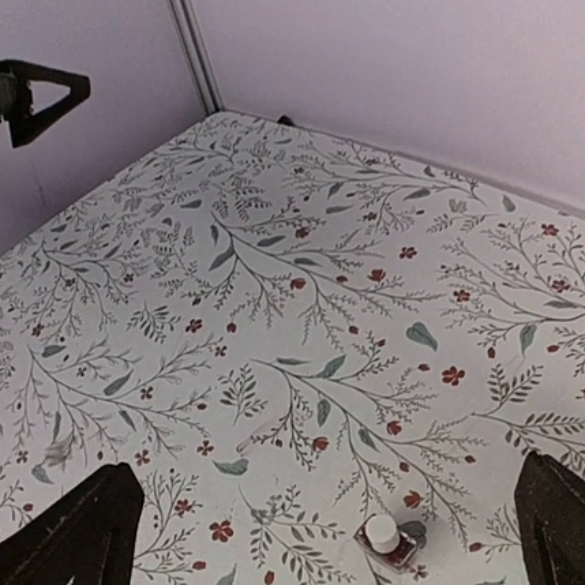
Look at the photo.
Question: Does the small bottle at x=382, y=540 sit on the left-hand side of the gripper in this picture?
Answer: no

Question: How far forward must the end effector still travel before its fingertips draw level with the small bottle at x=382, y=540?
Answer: about 60 millimetres

